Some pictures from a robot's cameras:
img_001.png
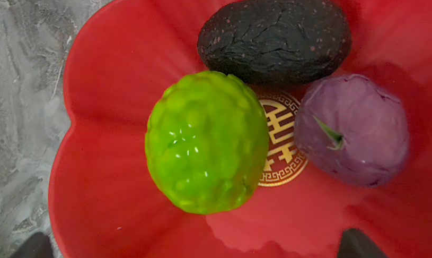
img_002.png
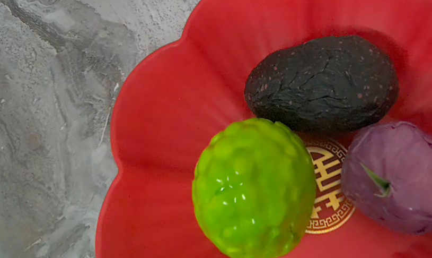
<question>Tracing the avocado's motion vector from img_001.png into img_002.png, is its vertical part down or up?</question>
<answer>Down</answer>
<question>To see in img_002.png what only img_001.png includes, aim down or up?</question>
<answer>Down</answer>
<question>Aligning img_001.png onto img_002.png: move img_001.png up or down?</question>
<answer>Down</answer>
